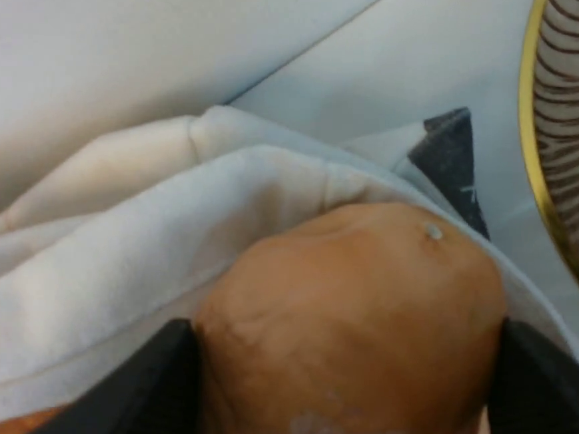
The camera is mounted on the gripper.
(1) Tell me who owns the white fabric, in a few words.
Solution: Can't tell from the photo.
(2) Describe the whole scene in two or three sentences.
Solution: A rounded, brownish-orange object fills the lower middle of this close-up, with dark, blurry shapes on either side of it. Folded white fabric lies behind it, near a small dark patch on a pale surface. Part of a curved, gold-rimmed item with dark lines shows at the right edge.
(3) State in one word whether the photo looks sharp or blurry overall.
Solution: Blurry
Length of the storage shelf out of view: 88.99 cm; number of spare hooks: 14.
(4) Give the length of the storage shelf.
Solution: The storage shelf is 88.99 cm long.
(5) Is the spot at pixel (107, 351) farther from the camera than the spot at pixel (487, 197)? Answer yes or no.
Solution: No
